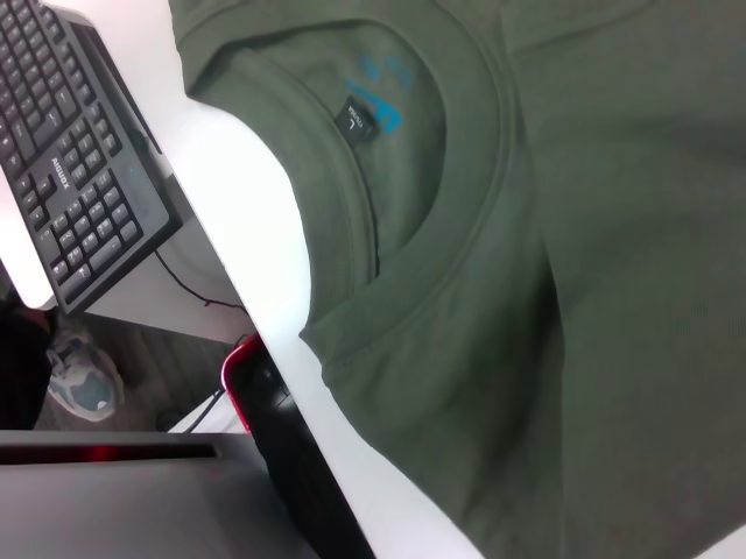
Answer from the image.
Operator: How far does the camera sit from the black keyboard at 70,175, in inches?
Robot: Approximately 23.3in.
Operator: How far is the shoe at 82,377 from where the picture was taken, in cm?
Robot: It's roughly 111.2cm from the lens.
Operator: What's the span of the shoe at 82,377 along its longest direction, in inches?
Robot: About 5.6in.
